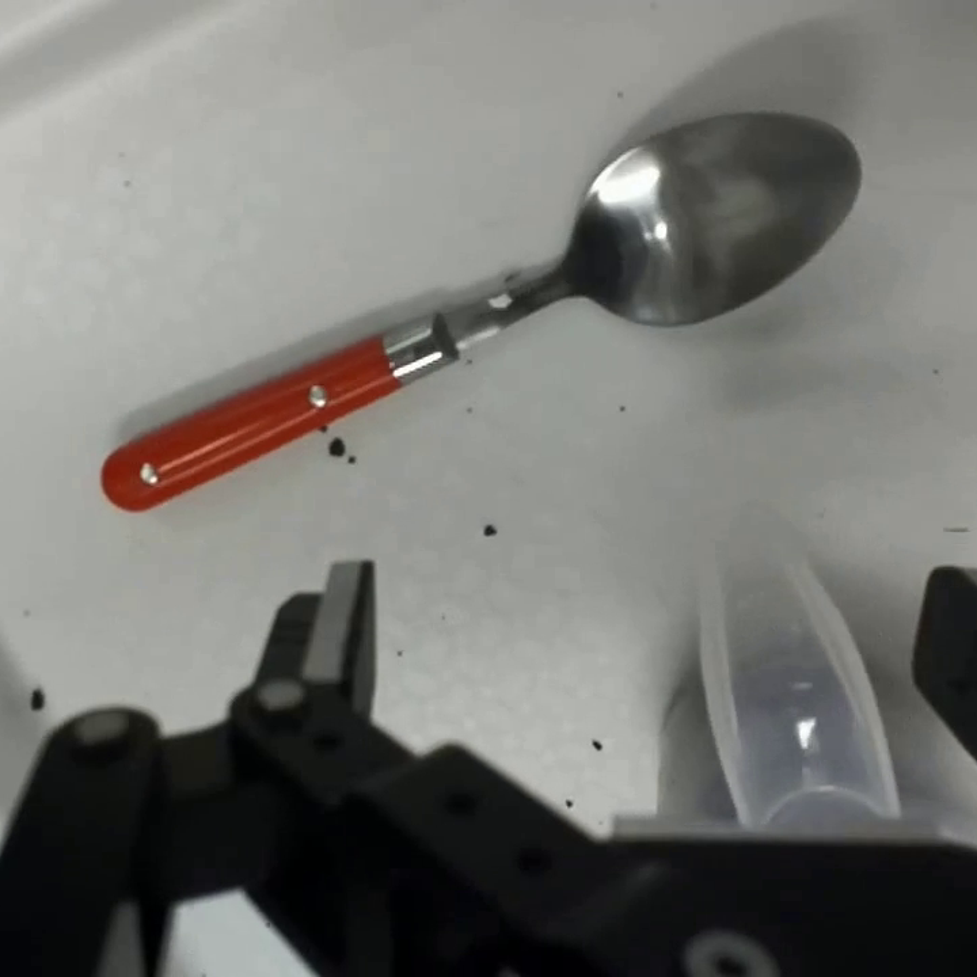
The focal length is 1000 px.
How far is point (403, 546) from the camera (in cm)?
26.8
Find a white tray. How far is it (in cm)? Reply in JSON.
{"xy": [156, 185], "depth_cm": 24.4}
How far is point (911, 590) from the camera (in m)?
0.25
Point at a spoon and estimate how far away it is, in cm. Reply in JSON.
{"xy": [717, 205], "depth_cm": 21.4}
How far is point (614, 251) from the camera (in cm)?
22.6
